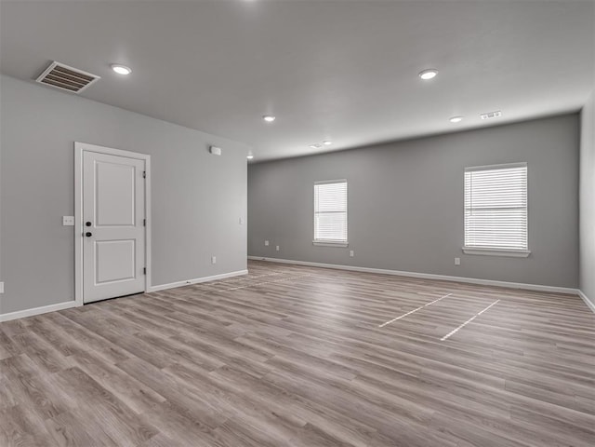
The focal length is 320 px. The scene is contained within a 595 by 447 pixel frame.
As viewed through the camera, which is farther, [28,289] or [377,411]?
[28,289]

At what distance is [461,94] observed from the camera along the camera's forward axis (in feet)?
13.5

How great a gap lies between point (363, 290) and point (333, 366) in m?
2.85

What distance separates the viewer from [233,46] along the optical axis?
2.98 meters

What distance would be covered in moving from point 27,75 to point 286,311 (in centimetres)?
397

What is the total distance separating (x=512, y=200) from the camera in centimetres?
538

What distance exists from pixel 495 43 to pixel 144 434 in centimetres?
399

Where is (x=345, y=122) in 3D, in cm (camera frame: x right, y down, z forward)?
(80, -169, 533)

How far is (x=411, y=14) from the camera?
250cm

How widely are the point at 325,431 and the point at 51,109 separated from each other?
181 inches

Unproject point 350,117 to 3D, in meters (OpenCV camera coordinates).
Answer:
(0.85, -1.69, 5.09)

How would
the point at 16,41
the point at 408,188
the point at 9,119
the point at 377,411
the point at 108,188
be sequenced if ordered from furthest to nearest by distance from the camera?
the point at 408,188, the point at 108,188, the point at 9,119, the point at 16,41, the point at 377,411

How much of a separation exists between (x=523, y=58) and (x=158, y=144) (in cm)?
491

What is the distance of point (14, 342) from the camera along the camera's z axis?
292 cm

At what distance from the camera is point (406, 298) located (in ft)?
15.1

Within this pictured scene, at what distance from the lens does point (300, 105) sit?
4543 millimetres

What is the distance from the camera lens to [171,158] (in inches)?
209

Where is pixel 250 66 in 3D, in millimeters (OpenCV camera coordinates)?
(-498, -1663, 3381)

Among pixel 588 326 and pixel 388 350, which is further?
pixel 588 326

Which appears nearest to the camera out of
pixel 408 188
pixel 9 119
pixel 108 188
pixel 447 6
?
pixel 447 6

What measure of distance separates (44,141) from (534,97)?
245 inches

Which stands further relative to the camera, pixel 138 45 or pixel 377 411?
pixel 138 45

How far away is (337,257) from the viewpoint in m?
7.61
